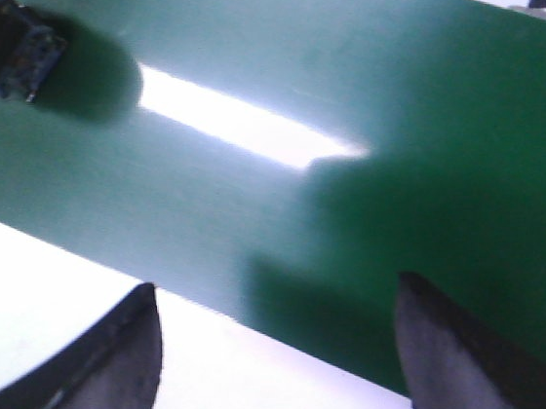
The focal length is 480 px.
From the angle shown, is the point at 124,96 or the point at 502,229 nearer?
the point at 502,229

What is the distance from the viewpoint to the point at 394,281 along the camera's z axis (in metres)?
0.183

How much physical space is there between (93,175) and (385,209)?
0.400ft

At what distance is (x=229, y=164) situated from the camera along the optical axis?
0.629ft

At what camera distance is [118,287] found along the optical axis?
0.273 metres

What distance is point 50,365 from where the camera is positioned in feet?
0.269

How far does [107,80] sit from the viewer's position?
0.653 feet

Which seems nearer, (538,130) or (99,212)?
(538,130)

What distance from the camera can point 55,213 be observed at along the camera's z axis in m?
0.208

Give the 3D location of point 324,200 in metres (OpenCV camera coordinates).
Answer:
(0.020, -0.002, 0.185)

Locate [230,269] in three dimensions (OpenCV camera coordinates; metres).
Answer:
(-0.017, 0.026, 0.195)

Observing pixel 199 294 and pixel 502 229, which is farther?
pixel 199 294

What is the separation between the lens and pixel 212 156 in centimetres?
19.3

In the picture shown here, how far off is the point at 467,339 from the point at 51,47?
0.189 metres

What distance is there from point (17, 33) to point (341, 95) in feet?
0.409

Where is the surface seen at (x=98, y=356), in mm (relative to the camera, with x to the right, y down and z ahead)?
(-29, 26, 83)

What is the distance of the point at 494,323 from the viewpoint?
0.177 meters

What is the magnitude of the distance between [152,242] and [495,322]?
136 mm

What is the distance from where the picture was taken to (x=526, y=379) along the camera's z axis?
0.071 m

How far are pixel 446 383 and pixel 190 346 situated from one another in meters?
0.207

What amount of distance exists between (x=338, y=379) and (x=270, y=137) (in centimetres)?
14.5
